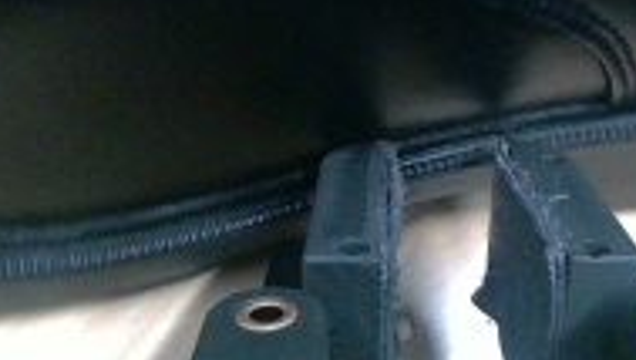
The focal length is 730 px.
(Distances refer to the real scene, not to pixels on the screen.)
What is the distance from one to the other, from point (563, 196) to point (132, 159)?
2.22 inches

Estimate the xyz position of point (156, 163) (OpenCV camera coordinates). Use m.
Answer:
(-0.021, -0.002, 0.099)

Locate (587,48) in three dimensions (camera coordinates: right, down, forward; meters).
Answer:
(0.037, -0.018, 0.097)

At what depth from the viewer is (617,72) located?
104mm

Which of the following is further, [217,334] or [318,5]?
[318,5]

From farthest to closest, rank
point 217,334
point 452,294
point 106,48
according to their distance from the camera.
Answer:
point 452,294 > point 106,48 > point 217,334

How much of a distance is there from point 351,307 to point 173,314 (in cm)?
3.8

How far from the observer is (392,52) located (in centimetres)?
11.0

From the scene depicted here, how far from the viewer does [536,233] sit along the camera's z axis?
0.081 m

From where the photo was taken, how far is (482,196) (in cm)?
13.8

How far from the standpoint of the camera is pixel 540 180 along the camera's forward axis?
0.091m

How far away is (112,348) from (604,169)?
0.290ft

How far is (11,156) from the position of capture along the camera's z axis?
0.373 feet

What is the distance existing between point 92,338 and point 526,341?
2.26 inches

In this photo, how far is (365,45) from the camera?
108 mm

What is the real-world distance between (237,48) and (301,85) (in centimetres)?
1.2

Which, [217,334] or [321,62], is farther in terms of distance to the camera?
[321,62]

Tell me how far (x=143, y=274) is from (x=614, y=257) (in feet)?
0.205

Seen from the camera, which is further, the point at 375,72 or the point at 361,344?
the point at 375,72

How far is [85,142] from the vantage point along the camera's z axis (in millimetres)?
113

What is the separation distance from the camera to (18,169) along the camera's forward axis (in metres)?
0.100

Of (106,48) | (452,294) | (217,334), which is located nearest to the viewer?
(217,334)

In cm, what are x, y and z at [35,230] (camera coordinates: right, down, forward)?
(-3.8, 0.7, 10.2)
